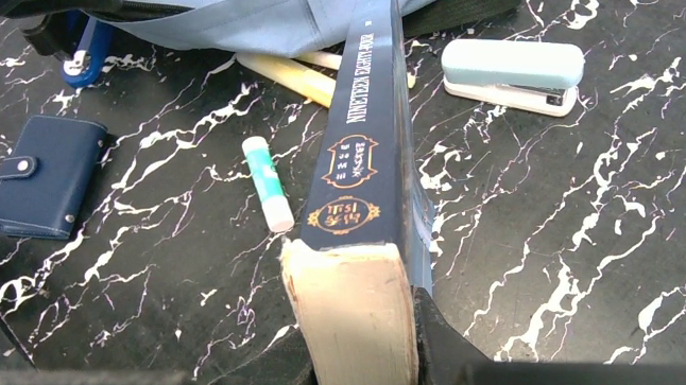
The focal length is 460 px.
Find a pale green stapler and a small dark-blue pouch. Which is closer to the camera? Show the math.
Pale green stapler: at (512, 65), depth ≈ 33.4 cm
Small dark-blue pouch: at (45, 174), depth ≈ 38.9 cm
Depths: 33.4 < 38.9
Closer: pale green stapler
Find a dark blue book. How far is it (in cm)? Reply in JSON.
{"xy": [367, 121], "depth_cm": 9.9}
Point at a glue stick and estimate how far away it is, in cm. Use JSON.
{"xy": [269, 182], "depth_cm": 35.9}
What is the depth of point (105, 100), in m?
0.428
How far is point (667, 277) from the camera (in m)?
0.319
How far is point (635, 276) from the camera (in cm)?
32.2
